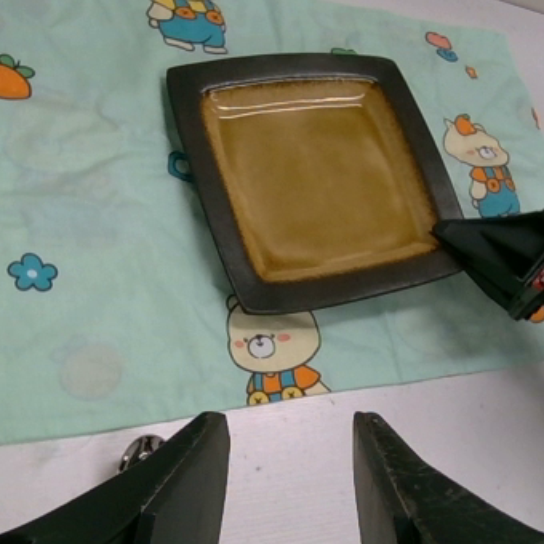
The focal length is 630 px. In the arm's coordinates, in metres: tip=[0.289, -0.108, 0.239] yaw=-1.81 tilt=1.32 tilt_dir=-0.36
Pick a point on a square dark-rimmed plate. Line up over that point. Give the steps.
Square dark-rimmed plate: pixel (324, 184)
Spot straight below the gripper: (118, 536)
Error right in the picture ≈ 0.123 m
Error up in the picture ≈ 0.266 m
Picture right, in the arm's axes = (cos(yaw), sin(yaw)) = (cos(-1.81), sin(-1.81)) = (-0.237, -0.972)
Picture up, in the arm's axes = (-sin(yaw), cos(yaw)) = (0.972, -0.237)
Move = error right × picture right + error up × picture up = 0.123 × (-0.237, -0.972) + 0.266 × (0.972, -0.237) = (0.229, -0.183) m
Goal = tip + move = (0.289, -0.108) + (0.229, -0.183) = (0.518, -0.291) m
Length of the move = √(0.229² + (-0.183)²) = 0.293 m
Lined up already (within 0.02 m)? 0.293 ≥ 0.02, so no
